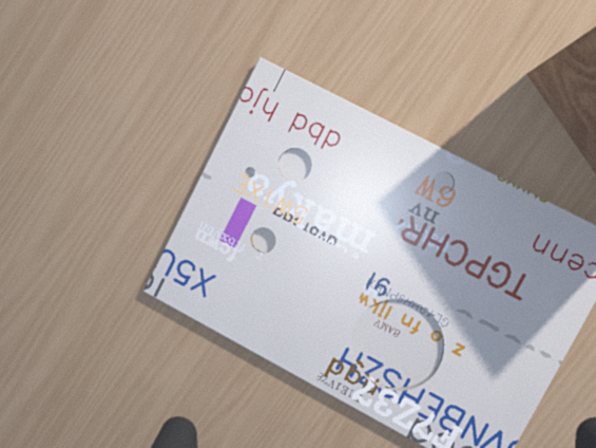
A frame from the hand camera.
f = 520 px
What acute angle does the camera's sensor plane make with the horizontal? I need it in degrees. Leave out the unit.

8

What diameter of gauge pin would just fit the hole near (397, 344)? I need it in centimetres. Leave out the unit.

4

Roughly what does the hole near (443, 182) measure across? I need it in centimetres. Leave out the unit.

1

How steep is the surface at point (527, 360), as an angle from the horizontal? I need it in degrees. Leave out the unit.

0

